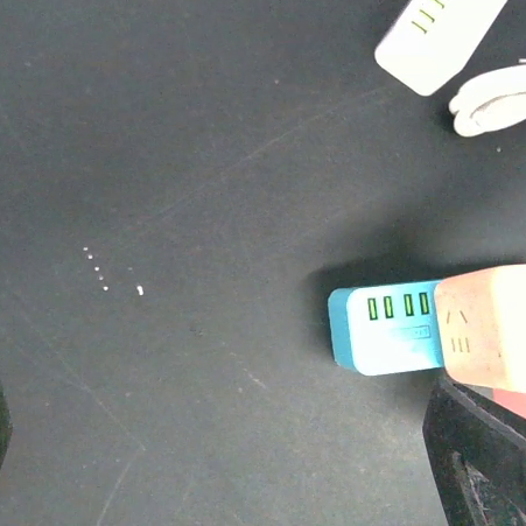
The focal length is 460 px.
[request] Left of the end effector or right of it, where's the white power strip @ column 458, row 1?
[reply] right
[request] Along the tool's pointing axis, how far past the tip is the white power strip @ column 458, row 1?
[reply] 0.253 meters
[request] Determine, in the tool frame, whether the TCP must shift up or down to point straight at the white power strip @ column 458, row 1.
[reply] up
